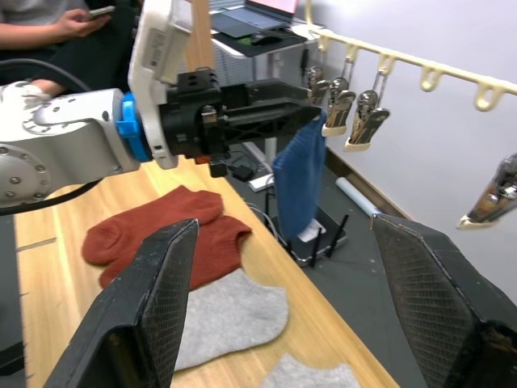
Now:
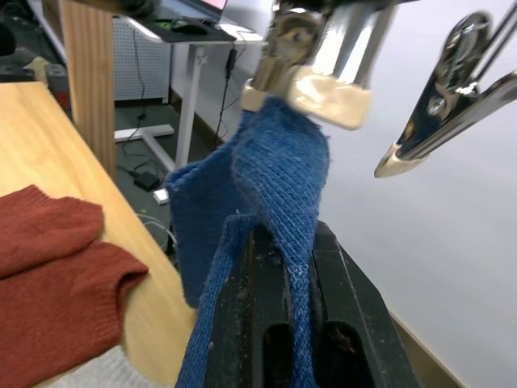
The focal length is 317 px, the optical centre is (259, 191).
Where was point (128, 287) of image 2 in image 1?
[241, 240]
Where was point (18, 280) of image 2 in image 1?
hidden
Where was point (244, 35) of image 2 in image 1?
[314, 34]
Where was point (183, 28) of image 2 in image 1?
[261, 41]
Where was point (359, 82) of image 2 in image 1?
moved
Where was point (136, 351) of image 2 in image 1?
[249, 272]
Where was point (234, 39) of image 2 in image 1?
[305, 39]
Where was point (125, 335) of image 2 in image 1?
[242, 264]
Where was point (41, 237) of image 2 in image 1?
[192, 214]
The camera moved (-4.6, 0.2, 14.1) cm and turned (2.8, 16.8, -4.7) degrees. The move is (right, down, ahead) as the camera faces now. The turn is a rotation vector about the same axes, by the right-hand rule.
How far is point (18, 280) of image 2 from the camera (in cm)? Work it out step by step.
In image 1: hidden, so can't triangulate
Estimated depth ≈ 21.6 cm
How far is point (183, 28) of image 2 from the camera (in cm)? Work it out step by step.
In image 1: (261, 41)
Lens distortion: small
Corrected for the turn = (261, 41) rotated by (-2.8, -16.8, 4.7) degrees = (179, 51)
Shift in y = 51 - 28 = 23 px
Pixels from centre = 51 - 191 = -140 px
Depth = (focal length * move down - pixels from centre * move ahead) / shift = (317 * 0.2 - (-140) * 14.1) / 23 = (63.4 - (-1974)) / 23 = 2037.4 / 23 = 88.6 cm
